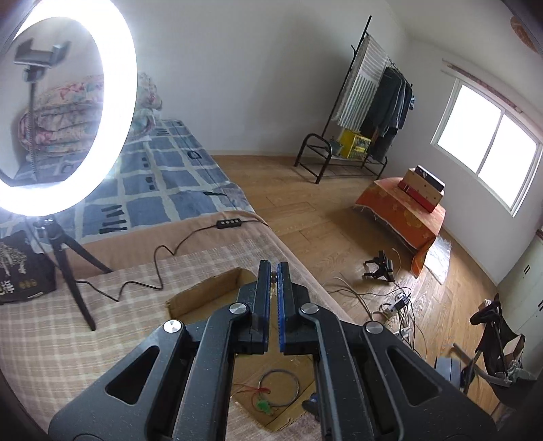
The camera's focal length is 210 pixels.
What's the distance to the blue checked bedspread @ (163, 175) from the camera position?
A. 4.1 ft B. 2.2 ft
B.
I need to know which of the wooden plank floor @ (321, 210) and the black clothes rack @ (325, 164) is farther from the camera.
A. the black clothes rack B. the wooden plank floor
A.
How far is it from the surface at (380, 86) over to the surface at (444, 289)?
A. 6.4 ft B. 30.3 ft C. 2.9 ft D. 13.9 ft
A.
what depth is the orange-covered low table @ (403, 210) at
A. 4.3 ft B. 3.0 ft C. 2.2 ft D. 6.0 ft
A.
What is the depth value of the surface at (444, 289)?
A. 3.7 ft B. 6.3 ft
A.
